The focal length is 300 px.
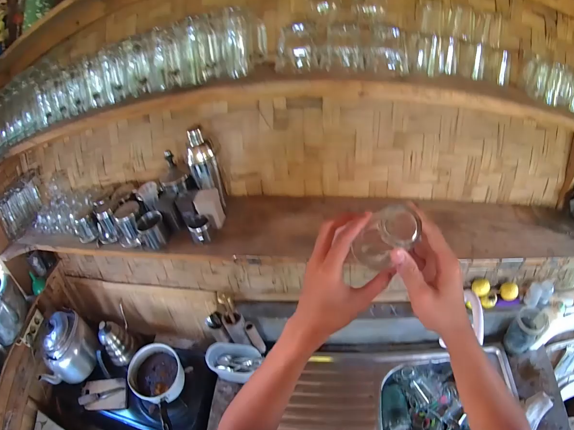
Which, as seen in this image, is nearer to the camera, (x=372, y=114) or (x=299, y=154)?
(x=372, y=114)

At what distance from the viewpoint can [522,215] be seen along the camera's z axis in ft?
1.798

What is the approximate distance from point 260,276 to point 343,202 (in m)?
0.340

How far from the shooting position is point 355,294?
1.050 ft

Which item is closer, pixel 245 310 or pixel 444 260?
pixel 444 260

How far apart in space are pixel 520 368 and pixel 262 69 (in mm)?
1016

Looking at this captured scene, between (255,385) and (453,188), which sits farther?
(453,188)

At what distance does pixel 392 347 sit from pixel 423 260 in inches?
22.70

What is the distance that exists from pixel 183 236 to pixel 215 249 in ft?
0.332

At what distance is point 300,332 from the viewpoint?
32.3cm

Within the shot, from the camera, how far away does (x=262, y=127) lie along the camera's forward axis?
63.9cm

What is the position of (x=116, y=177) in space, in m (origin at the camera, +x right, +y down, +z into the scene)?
(-0.504, -0.113, 0.756)

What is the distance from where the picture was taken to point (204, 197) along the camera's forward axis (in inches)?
23.82

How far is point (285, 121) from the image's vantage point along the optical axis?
627 millimetres

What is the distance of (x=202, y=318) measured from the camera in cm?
94.7

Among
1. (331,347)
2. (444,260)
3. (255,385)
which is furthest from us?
(331,347)

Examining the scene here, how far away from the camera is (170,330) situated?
102.1 centimetres

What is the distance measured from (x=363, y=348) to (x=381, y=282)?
1.916 feet

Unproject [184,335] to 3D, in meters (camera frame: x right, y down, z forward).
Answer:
(-0.412, 0.435, 1.016)

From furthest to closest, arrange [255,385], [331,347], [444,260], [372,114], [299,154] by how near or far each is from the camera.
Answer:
[331,347] > [299,154] > [372,114] > [255,385] > [444,260]

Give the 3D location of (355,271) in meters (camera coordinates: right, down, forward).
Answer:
(0.092, 0.077, 0.393)

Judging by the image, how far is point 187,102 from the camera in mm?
634

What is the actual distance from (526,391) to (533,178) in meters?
0.603
